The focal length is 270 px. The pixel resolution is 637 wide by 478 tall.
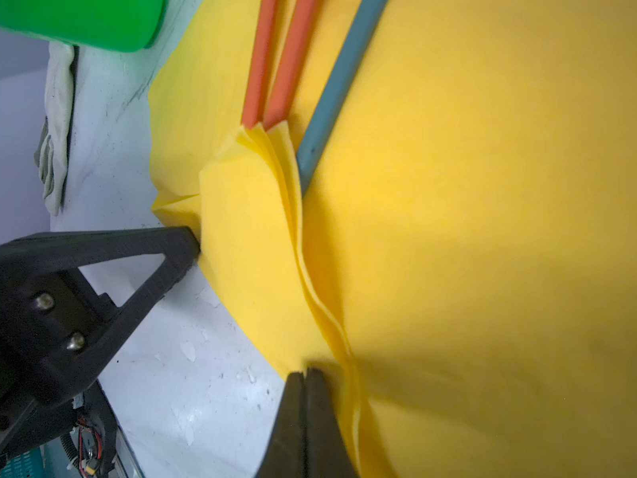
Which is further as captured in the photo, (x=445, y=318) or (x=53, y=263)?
(x=53, y=263)

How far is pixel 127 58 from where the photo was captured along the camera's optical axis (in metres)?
0.196

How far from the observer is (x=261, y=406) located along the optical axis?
11.8cm

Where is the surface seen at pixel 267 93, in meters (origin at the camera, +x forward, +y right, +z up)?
(0.100, -0.020, 0.052)

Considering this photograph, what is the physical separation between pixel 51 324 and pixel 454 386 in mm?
149

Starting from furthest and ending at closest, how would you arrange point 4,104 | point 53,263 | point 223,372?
point 4,104
point 223,372
point 53,263

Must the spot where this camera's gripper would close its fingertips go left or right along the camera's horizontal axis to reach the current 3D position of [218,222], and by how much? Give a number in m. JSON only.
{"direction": "left", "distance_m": 0.036}

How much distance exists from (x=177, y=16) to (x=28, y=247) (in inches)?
5.37

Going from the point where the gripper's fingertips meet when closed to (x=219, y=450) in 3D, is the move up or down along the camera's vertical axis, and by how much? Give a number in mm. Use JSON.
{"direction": "down", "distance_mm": 56}

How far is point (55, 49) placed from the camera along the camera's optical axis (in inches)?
12.17

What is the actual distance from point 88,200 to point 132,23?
0.206m

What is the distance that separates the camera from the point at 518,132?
0.060 metres

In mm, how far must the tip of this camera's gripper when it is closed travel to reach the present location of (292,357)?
9

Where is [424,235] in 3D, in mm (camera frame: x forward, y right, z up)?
(72, 27, 1)

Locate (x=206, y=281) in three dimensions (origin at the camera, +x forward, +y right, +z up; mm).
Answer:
(141, -60, -21)

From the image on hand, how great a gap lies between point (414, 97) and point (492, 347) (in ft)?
0.197

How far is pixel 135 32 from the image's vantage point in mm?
153

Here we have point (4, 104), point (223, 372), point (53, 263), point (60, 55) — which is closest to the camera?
point (53, 263)

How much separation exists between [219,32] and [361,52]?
3.10 inches

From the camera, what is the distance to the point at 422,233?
72mm

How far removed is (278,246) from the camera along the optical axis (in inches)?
3.67

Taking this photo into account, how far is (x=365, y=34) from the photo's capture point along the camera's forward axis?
2.93 inches

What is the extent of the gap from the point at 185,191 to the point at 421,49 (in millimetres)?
125

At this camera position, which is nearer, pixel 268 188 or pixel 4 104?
pixel 268 188

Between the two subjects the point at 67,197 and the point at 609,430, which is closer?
the point at 609,430

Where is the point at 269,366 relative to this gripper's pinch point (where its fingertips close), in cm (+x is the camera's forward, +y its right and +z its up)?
(1.9, -1.4, -0.3)

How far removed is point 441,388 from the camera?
0.072m
